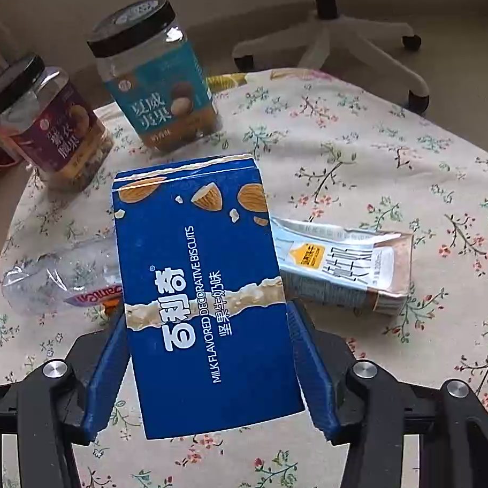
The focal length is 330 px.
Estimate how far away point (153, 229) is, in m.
0.11
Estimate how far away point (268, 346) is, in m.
0.10
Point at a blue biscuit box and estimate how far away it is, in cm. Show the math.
Pixel: (207, 293)
Endpoints: (125, 308), (281, 283)
Apparent size = √((281 − 125)² + (308 − 283)²) = 158 px
Actual size ≈ 5.2 cm
Depth = focal length × actual size ÷ apparent size = 330 × 5.2 ÷ 158 = 10.9 cm
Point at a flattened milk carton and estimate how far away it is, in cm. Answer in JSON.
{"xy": [347, 266], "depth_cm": 20.8}
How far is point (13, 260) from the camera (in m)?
0.37
